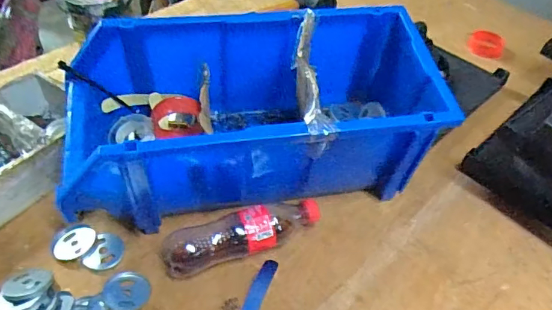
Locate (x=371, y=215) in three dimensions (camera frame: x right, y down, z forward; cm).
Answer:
(13.1, 8.3, 62.5)

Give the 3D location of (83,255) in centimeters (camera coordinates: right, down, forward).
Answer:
(-23.2, 12.1, 55.6)

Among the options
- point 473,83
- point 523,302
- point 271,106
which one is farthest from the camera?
point 473,83

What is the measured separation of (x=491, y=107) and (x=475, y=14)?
292mm

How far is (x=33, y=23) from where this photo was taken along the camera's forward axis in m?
1.64

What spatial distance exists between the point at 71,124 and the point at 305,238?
322mm

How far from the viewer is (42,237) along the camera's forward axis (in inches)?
22.59

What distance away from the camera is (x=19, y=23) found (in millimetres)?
1595

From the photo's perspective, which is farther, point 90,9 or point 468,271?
point 90,9

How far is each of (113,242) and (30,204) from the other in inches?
5.32

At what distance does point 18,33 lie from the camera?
159.4cm

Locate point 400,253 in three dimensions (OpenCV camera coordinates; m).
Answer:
(0.155, 0.124, 0.574)

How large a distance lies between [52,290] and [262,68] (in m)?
0.38

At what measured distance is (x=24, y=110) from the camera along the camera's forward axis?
2.276 ft

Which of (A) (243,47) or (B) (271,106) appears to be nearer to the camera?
(A) (243,47)

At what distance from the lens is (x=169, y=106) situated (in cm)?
58.6

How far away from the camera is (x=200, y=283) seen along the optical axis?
53.3cm

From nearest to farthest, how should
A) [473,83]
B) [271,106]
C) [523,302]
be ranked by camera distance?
[523,302], [271,106], [473,83]

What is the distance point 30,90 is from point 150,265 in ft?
1.15

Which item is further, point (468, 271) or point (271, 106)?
point (271, 106)

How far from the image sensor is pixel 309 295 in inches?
20.99

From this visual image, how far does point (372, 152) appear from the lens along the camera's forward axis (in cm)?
56.2

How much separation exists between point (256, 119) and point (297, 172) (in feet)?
0.49
